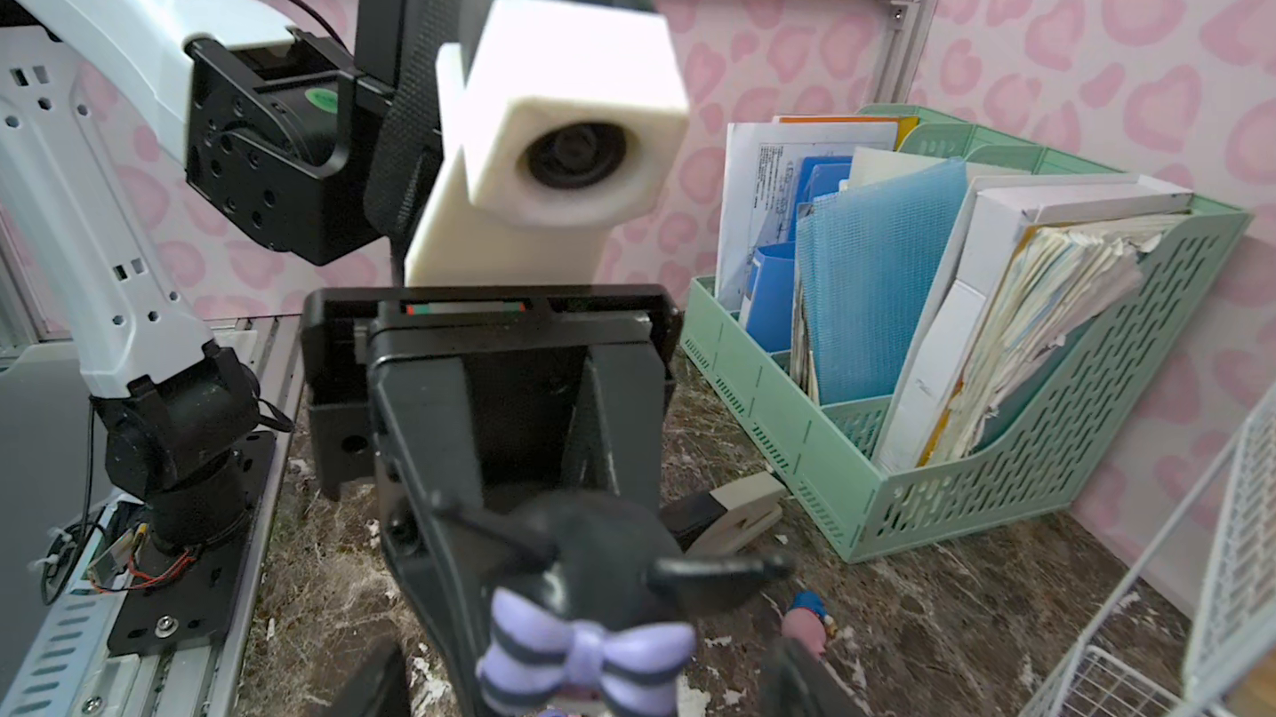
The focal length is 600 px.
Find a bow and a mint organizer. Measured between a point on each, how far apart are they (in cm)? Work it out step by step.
Bow: at (546, 655), depth ~ 8.3 cm
Mint organizer: at (878, 514), depth ~ 46.8 cm
Difference in the image plane ~ 25.3 cm
Depth difference = 46.8 - 8.3 = 38.5 cm
Distance = sqrt(difference in the image plane**2 + depth difference**2) = sqrt(25.3**2 + 38.5**2) = 46.1 cm
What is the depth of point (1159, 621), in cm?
46.9
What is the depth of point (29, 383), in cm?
60.2
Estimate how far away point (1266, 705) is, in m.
0.154
